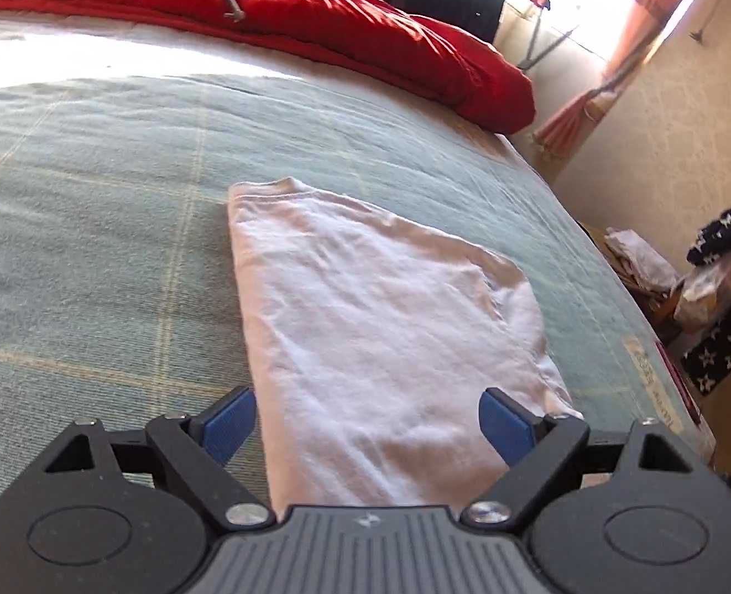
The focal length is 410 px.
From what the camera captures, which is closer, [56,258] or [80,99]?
[56,258]

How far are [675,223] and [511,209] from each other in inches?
50.86

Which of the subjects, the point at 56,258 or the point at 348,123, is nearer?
the point at 56,258

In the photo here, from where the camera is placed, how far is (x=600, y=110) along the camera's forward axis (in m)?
1.648

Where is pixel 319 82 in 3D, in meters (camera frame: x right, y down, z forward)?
(-0.073, -0.336, 0.584)

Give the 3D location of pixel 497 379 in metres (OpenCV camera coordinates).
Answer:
(0.086, 0.053, 0.256)

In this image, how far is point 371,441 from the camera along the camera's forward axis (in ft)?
0.591

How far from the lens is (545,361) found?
0.965ft

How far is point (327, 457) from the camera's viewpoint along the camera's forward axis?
6.46 inches

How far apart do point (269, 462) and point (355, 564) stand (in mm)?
125

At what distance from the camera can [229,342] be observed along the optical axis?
212 millimetres

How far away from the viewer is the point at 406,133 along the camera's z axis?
0.585 metres

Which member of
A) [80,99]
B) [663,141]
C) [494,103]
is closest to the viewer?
[80,99]

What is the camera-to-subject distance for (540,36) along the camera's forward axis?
2015mm

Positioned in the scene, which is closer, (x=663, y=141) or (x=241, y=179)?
(x=241, y=179)

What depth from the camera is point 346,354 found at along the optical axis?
0.217 meters

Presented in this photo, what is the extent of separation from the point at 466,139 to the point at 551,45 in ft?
6.125

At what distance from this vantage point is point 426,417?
0.681ft

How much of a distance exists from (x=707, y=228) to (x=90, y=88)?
139.8cm

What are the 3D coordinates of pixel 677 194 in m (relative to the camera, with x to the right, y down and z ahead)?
(1.293, -0.424, 1.317)

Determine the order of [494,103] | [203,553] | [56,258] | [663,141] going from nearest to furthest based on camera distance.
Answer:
[203,553]
[56,258]
[494,103]
[663,141]

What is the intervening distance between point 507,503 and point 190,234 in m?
0.246

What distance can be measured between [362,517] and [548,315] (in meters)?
0.392
